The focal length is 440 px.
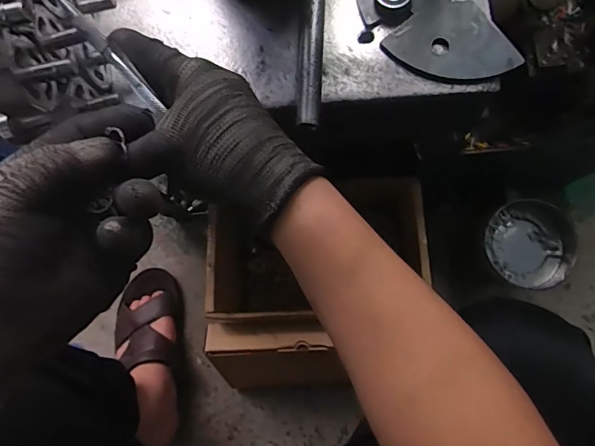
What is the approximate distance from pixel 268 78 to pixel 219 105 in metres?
0.161

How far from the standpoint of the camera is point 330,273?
0.265 m

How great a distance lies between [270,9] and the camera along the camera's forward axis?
1.378ft

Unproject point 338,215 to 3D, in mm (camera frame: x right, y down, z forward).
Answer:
(25, -5, 264)

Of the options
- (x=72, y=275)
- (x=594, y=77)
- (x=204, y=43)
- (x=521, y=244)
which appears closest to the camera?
(x=72, y=275)

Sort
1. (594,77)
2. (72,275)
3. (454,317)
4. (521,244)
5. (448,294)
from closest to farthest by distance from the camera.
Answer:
(72,275) → (454,317) → (594,77) → (521,244) → (448,294)

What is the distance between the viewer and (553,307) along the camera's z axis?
0.818m

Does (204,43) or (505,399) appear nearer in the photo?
(505,399)

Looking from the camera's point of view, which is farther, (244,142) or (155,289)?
(155,289)

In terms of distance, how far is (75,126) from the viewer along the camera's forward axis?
0.263 meters

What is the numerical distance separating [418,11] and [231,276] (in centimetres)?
54.1

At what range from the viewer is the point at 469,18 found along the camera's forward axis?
39.8cm

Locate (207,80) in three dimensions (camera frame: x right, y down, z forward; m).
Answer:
(-0.055, -0.087, 0.275)

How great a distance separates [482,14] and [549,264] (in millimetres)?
396

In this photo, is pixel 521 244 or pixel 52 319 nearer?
pixel 52 319

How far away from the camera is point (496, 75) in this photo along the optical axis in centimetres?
38.7

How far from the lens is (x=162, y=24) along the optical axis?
43.1 centimetres

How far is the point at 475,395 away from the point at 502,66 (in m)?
0.289

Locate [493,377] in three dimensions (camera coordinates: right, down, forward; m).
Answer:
(0.120, 0.095, 0.264)

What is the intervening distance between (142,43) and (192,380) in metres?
0.658

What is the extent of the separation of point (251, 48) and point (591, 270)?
745mm

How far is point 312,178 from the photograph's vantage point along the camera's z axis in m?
0.268

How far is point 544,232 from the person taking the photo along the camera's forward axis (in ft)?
2.067
